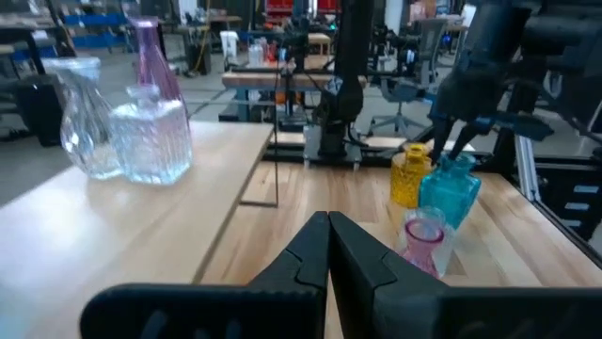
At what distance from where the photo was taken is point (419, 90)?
405 mm

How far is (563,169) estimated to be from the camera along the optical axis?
63.2 centimetres

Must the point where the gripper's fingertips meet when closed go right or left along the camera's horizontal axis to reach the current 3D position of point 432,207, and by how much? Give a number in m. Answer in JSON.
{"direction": "right", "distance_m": 0.155}

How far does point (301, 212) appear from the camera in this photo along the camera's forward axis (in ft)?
1.695

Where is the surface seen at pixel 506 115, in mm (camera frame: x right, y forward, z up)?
(242, 359, 67)

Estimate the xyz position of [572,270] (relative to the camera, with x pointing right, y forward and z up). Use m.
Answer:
(0.360, 0.402, -0.132)

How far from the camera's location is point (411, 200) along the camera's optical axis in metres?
0.527

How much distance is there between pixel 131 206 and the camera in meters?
0.265

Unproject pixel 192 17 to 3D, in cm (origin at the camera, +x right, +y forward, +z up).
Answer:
(-199.9, 546.9, 279.5)

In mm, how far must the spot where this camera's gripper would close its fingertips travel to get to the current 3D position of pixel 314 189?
473

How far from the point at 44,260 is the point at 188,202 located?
10.4 centimetres

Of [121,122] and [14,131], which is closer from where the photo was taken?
[121,122]

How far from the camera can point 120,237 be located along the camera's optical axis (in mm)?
228

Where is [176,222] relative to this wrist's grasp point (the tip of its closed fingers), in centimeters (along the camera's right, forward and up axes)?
(-11.3, 13.6, -2.2)

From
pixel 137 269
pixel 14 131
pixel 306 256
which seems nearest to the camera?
pixel 306 256

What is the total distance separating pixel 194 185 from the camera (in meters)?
0.299

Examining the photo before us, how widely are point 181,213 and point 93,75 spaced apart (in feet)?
0.518

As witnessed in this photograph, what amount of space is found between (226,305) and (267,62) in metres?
2.029

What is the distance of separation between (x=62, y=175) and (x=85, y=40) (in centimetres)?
597.0

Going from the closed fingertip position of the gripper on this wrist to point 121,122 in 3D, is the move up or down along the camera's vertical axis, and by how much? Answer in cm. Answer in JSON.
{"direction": "up", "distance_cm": 6.4}

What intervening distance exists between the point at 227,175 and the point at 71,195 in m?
0.142

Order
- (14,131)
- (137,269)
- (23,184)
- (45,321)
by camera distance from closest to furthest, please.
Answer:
(45,321) → (137,269) → (23,184) → (14,131)

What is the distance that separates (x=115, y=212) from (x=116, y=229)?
0.083 feet

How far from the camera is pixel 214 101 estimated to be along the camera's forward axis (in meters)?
4.187

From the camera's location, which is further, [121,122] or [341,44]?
[341,44]

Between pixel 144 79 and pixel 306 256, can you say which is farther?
pixel 144 79

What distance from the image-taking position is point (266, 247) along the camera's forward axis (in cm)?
43.7
